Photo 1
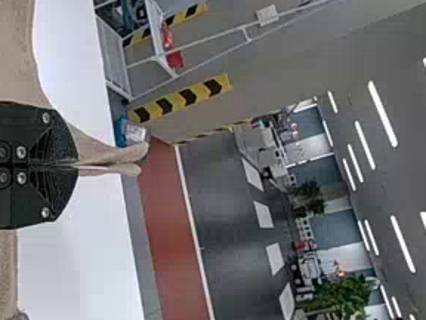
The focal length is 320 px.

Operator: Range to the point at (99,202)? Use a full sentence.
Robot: The point at (99,202) sits 1.5 ft from the camera.
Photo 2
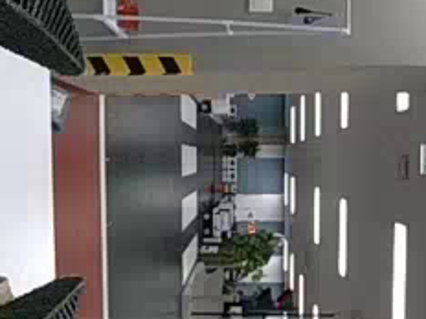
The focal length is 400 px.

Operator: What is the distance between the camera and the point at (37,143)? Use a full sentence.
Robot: From where the picture was taken, the point at (37,143) is about 1.8 ft away.
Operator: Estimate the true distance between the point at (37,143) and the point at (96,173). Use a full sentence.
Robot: The point at (37,143) and the point at (96,173) are 8.5 ft apart.
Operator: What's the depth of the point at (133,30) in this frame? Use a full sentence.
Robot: The distance from the camera to the point at (133,30) is 6.8 ft.
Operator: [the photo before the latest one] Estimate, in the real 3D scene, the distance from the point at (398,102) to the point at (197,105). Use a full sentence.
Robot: As the crow flies, the point at (398,102) to the point at (197,105) is 13.4 ft.
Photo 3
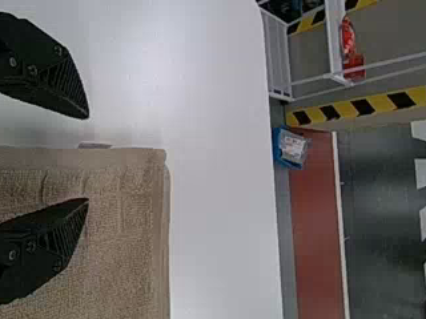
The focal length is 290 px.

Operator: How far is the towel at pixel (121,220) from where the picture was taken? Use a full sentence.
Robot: The estimated depth of the towel at pixel (121,220) from the camera is 0.7 ft.
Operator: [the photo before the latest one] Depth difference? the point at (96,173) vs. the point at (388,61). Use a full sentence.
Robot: The difference in camera distance, the point at (96,173) minus the point at (388,61), is 3.4 ft.
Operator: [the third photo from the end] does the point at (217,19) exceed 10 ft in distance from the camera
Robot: no
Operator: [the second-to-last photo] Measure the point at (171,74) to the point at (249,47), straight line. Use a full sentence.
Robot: The point at (171,74) and the point at (249,47) are 1.4 ft apart.
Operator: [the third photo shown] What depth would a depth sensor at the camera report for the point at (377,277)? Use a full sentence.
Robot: Along the camera's viewing axis, the point at (377,277) is 11.4 ft out.
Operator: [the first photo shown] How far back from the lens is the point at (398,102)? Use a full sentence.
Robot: The estimated depth of the point at (398,102) from the camera is 17.0 ft.
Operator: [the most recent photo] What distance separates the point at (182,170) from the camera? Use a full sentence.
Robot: The z-distance from the camera to the point at (182,170) is 0.9 ft.
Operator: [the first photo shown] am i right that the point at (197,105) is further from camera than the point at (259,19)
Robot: yes
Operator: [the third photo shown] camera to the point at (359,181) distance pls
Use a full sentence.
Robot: The point at (359,181) is at a depth of 10.8 ft.
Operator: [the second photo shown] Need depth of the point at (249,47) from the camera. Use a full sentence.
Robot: The image puts the point at (249,47) at a depth of 6.8 ft.
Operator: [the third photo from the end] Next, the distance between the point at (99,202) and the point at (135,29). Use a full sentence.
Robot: The direct distance between the point at (99,202) and the point at (135,29) works out to 8.1 ft.
